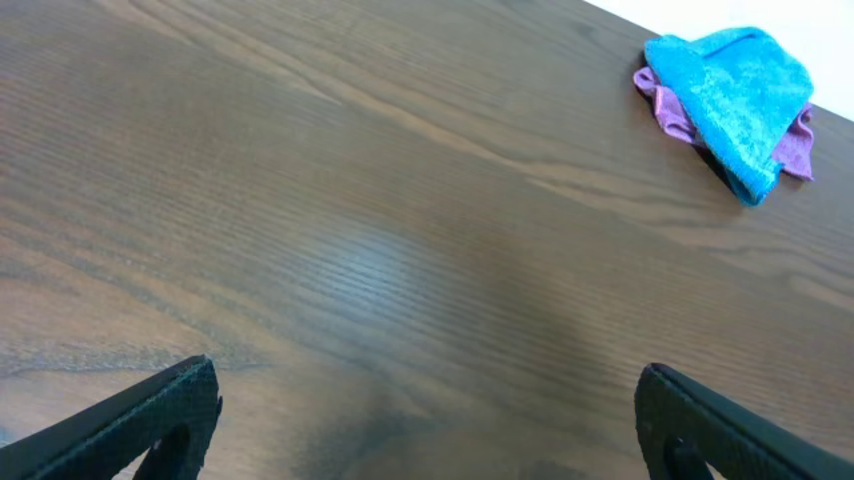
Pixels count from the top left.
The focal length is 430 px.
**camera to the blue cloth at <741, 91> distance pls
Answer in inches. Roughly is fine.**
17

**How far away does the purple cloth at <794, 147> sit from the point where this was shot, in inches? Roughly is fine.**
18

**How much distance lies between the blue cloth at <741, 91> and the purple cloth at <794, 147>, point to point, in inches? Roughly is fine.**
4

